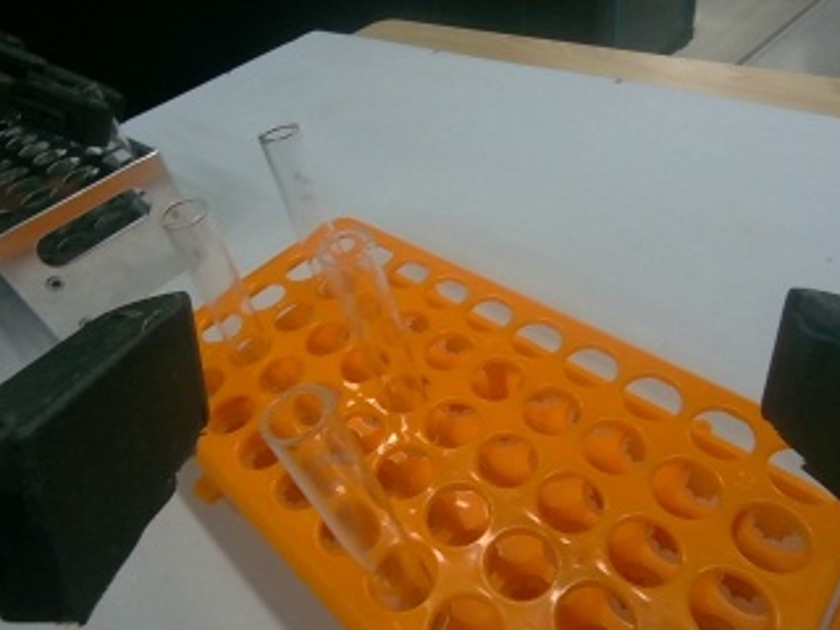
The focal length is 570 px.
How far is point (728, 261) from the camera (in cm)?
28.5
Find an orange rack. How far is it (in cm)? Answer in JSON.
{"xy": [605, 497], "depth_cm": 15.9}
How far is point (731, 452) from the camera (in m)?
0.163
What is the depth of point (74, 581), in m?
0.060
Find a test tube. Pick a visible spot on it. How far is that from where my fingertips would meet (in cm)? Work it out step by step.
Where the fingertips would meet: at (488, 348), depth ~ 11.2 cm
Test tube: at (187, 219), depth ~ 17.7 cm
Ahead = object depth - fingertip depth = 17.7 - 11.2 = 6.5 cm
Right of the fingertips ~ -8.8 cm
Down from the fingertips ~ -3.6 cm
Straight-line distance = sqrt(ahead**2 + right**2 + down**2) = sqrt(6.5**2 + (-8.8)**2 + (-3.6)**2) = 11.5 cm
